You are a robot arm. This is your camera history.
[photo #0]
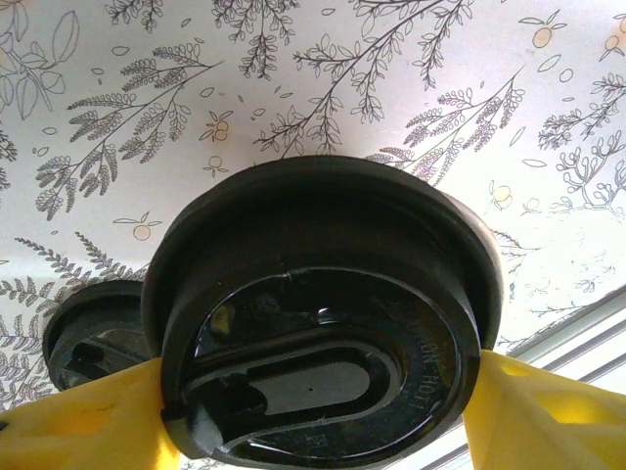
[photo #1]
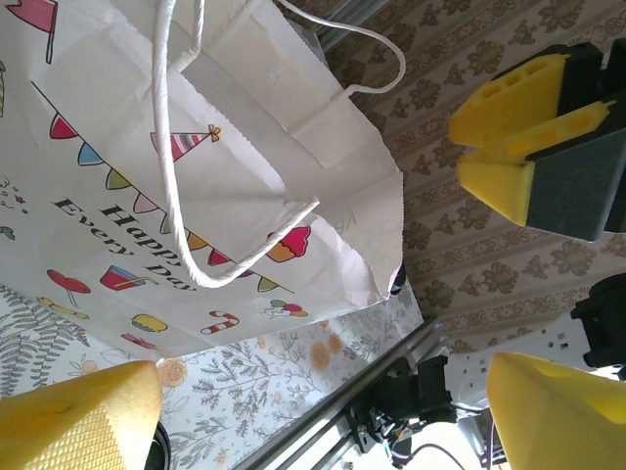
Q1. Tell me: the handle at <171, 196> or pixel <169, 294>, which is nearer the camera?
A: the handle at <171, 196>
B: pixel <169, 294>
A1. A

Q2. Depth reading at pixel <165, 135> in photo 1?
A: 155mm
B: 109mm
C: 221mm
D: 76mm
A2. D

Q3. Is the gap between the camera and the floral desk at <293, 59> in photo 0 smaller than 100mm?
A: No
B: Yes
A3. A

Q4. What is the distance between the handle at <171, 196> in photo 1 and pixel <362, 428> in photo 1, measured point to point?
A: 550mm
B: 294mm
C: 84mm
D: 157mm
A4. A

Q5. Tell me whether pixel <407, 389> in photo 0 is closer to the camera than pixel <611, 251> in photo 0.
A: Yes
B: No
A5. A

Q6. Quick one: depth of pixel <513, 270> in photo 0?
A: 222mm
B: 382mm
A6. A

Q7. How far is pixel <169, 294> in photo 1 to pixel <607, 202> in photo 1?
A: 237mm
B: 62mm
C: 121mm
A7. A

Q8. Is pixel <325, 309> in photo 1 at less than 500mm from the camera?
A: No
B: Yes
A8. B

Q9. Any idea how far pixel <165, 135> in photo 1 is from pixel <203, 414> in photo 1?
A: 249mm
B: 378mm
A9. B

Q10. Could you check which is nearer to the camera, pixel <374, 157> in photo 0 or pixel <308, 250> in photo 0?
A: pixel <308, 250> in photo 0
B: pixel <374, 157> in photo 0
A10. A

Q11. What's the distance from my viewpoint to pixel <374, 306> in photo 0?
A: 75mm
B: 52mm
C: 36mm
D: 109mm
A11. A

